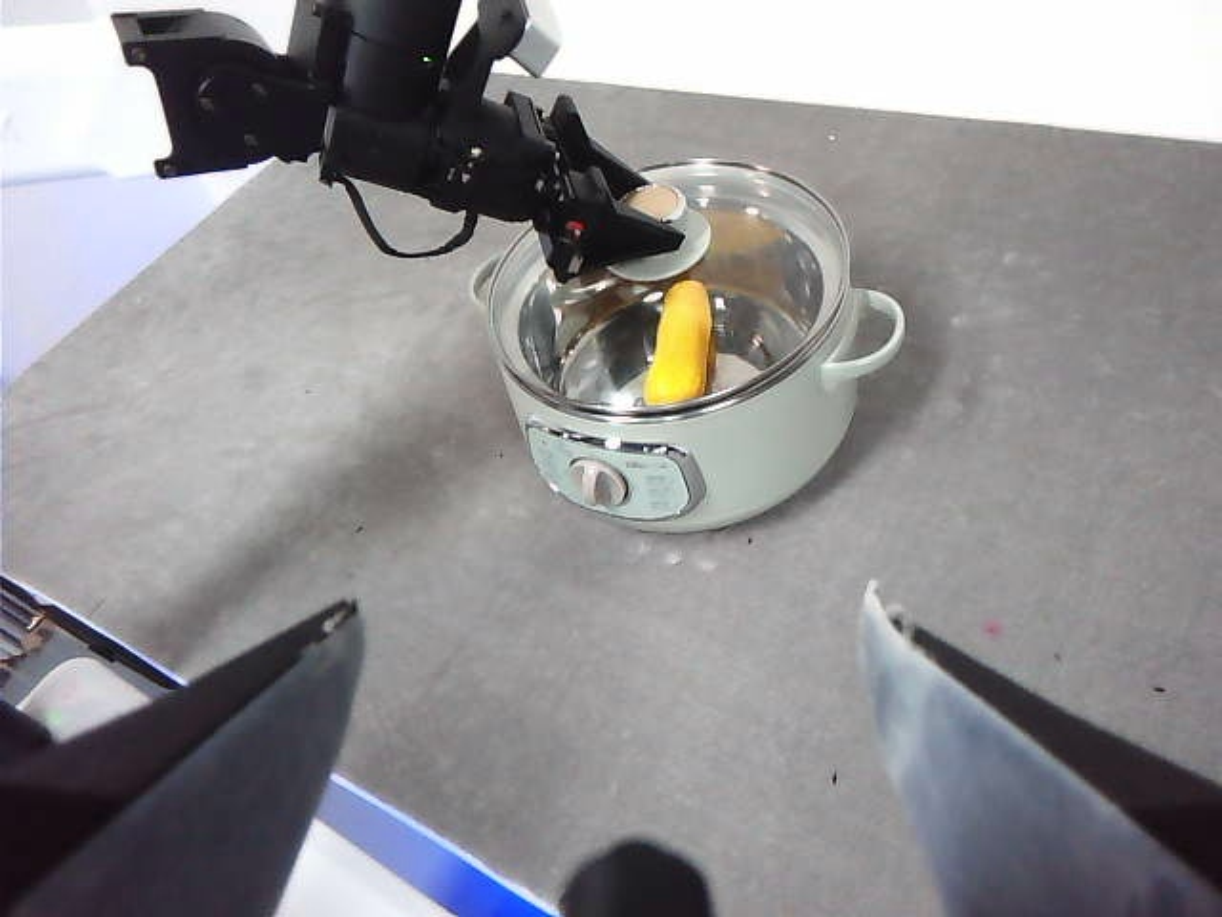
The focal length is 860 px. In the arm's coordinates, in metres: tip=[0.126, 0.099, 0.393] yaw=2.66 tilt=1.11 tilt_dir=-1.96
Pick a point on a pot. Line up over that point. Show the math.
Pot: pixel (686, 430)
Where the gripper would land: below the picture
Gap right in the picture ≈ -0.006 m
Gap up in the picture ≈ 0.273 m
Picture right, in the arm's axes = (cos(yaw), sin(yaw)) = (cos(2.66), sin(2.66)) = (-0.886, 0.463)
Picture up, in the arm's axes = (-sin(yaw), cos(yaw)) = (-0.463, -0.886)
Move = gap right * picture right + gap up * picture up = -0.006 * (-0.886, 0.463) + 0.273 * (-0.463, -0.886) = (-0.121, -0.245) m
Goal = tip + move = (0.126, 0.099) + (-0.121, -0.245) = (0.005, -0.146) m
Distance to move = sqrt((-0.121)^2 + (-0.245)^2) = 0.273 m
Lined up before the move (within 0.02 m)? 0.273 >= 0.02, so no
